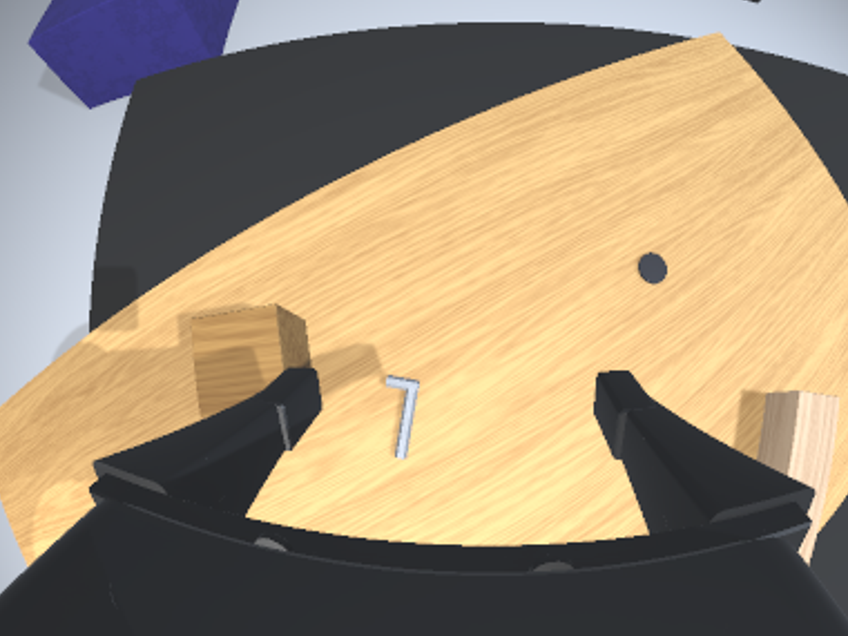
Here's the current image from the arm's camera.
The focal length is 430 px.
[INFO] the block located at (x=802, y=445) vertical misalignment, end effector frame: 2.9 in down
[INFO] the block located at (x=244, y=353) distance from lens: 6.1 in
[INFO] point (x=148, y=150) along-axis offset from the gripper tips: 4.8 in
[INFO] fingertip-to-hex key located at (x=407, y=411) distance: 3.6 in
